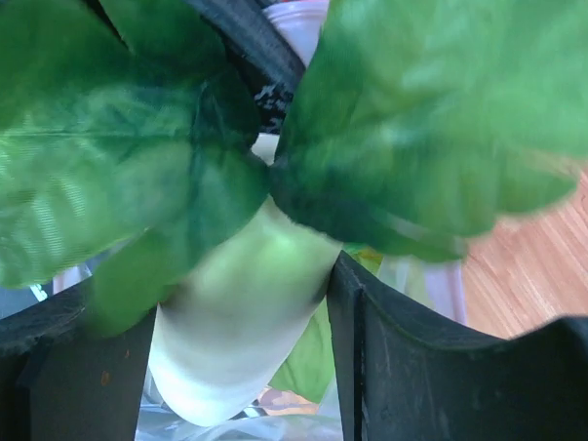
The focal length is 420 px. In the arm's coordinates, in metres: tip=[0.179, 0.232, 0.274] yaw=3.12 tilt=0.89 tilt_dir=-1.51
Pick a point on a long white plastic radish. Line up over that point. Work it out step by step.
Long white plastic radish: at (241, 335)
Where the gripper would land: (243, 255)
Gap right in the picture ~ 0.002 m
Gap up in the picture ~ -0.022 m
Picture right, in the arm's axes = (cos(yaw), sin(yaw)) = (cos(3.12), sin(3.12)) = (-1.000, 0.022)
Picture up, in the arm's axes = (-sin(yaw), cos(yaw)) = (-0.022, -1.000)
Move = gap right * picture right + gap up * picture up = 0.002 * (-1.000, 0.022) + (-0.022) * (-0.022, -1.000) = (-0.002, 0.022) m
Target = tip + move = (0.179, 0.232) + (-0.002, 0.022) = (0.177, 0.254) m
Distance to move = sqrt((-0.002)**2 + 0.022**2) = 0.022 m
Lined up to begin with (within 0.02 m)? 0.022 >= 0.02, so no
